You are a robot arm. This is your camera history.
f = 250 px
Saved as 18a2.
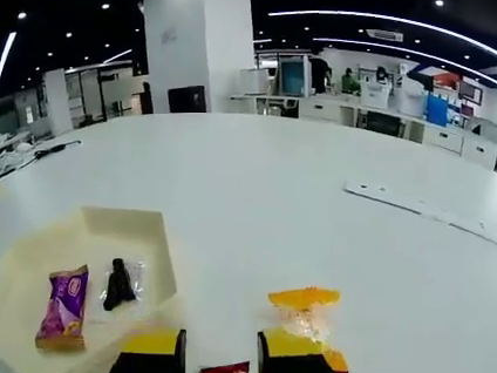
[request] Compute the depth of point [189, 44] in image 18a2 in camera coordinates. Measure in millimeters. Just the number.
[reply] 2504
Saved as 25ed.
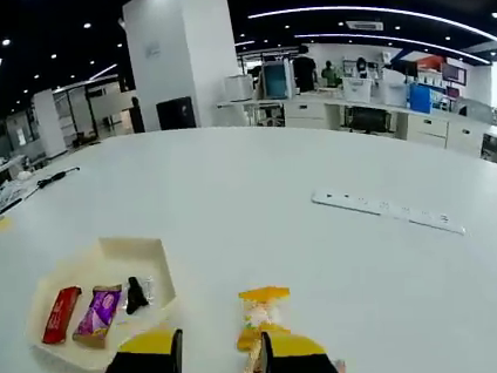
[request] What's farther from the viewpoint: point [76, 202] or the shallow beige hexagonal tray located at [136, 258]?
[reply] point [76, 202]
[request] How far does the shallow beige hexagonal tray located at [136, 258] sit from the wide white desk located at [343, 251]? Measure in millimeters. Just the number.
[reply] 277
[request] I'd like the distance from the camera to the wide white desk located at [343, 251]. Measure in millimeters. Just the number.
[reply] 300
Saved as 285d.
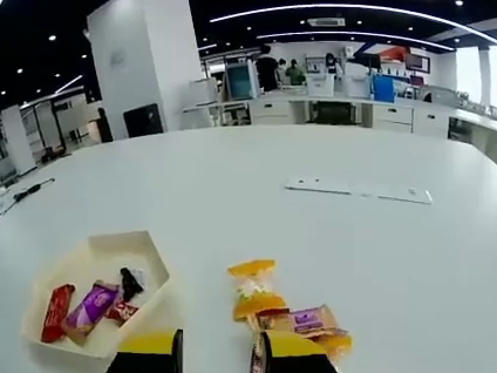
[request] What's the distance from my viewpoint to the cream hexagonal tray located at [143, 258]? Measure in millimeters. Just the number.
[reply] 295
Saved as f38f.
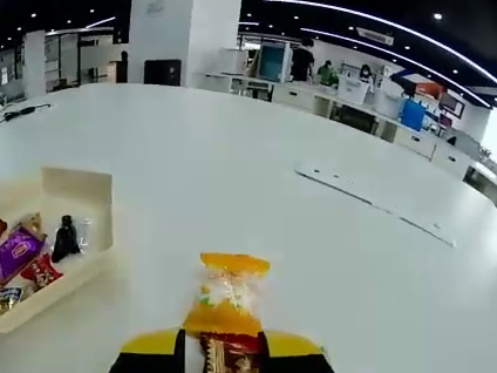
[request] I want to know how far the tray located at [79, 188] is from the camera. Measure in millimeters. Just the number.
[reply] 224
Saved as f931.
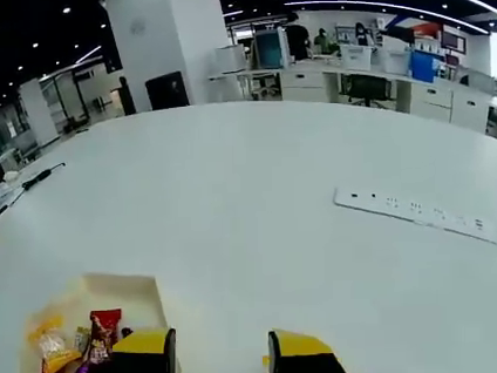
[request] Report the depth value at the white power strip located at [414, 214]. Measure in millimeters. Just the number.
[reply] 303
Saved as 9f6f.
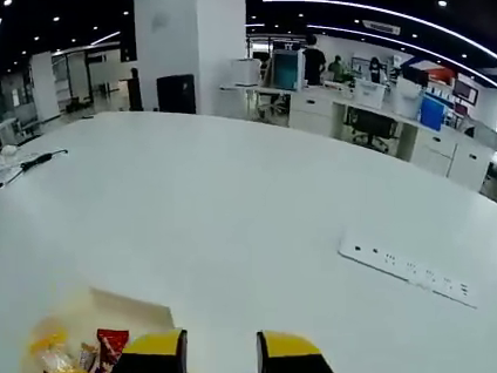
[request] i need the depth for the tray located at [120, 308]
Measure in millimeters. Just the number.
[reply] 228
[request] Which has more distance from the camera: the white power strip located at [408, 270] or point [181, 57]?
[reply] point [181, 57]
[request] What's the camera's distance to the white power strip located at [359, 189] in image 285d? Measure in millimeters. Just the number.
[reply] 432
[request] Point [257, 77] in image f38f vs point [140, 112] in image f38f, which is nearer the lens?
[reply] point [140, 112] in image f38f
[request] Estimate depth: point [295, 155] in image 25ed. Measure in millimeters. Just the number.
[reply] 677
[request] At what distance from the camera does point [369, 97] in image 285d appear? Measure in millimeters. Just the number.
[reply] 2068
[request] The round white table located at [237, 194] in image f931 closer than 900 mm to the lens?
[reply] Yes
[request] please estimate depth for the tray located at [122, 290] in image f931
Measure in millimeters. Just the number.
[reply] 232
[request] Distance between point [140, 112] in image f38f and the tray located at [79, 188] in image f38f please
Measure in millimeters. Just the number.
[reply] 452
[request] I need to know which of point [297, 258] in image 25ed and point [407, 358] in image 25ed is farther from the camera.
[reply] point [297, 258] in image 25ed
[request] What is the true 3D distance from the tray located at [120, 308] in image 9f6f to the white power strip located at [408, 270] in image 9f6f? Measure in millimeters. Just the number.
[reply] 418
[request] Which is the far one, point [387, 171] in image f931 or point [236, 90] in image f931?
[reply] point [236, 90] in image f931
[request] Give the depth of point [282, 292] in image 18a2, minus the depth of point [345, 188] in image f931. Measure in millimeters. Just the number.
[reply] -219
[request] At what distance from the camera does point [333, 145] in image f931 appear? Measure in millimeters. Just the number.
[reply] 522
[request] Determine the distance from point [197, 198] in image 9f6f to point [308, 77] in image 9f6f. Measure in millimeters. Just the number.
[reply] 4189
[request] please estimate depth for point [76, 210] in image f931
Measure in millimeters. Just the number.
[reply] 445
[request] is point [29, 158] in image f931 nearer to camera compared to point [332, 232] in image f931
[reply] No
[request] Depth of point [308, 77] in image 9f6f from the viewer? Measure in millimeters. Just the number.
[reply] 3991
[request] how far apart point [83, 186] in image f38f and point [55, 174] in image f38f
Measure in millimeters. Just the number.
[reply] 48
